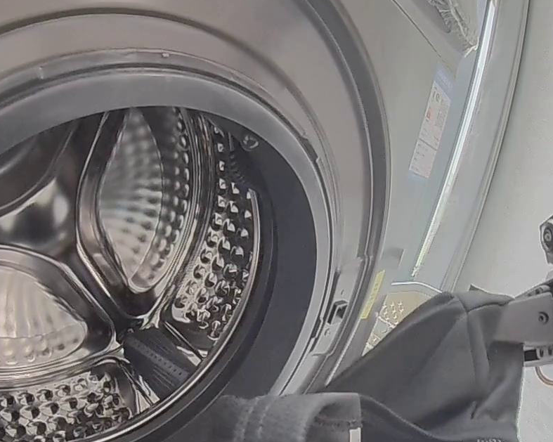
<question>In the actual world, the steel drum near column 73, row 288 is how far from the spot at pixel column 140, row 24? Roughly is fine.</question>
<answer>16 inches.</answer>
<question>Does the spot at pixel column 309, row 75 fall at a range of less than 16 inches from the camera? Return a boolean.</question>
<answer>True</answer>
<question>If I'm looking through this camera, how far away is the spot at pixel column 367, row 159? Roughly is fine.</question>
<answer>11 inches.</answer>
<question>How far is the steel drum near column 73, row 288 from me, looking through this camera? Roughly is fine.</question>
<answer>17 inches.</answer>
